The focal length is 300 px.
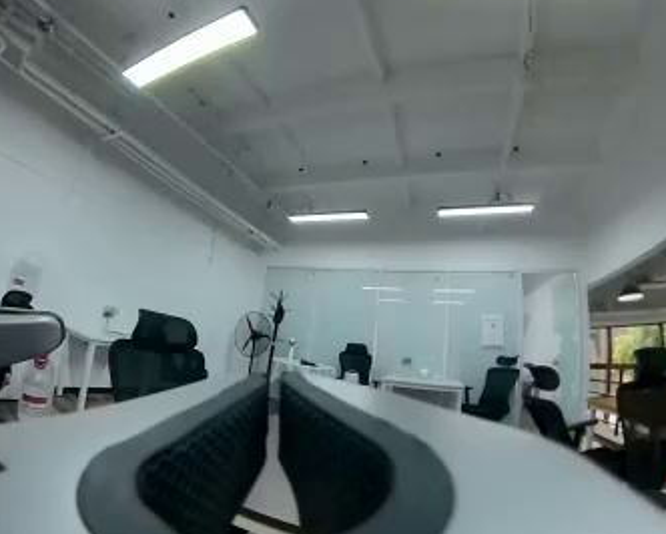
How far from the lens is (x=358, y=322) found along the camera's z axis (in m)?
5.01

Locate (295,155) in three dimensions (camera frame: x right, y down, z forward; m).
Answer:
(-0.532, -1.687, 4.361)

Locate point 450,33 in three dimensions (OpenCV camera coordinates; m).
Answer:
(1.158, -2.053, 2.251)

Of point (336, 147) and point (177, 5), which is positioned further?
point (336, 147)

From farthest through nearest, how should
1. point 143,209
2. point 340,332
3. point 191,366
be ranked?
point 340,332
point 143,209
point 191,366

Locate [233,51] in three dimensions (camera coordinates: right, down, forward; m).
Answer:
(-0.945, -2.193, 2.487)

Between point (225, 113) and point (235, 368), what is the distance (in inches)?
163.76

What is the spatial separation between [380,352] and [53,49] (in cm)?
570.8

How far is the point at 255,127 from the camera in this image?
348.5 cm

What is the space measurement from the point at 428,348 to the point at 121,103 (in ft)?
17.25

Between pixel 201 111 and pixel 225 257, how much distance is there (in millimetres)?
2406

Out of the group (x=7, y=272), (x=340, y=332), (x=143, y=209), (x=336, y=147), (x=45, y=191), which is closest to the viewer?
(x=7, y=272)

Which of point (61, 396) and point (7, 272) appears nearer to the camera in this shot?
point (7, 272)

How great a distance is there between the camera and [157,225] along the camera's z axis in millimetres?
3532

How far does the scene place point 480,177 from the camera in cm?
428.0

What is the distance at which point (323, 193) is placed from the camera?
525.9 cm

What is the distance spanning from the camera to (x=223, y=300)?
480.1cm

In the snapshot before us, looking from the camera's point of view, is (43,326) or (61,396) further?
(61,396)

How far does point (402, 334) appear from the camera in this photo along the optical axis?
4.75 meters

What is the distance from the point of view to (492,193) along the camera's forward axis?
465.8 centimetres

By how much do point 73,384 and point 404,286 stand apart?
4.69 meters

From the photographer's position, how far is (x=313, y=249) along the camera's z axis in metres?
5.61

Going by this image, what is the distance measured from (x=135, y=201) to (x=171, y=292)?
1336 millimetres
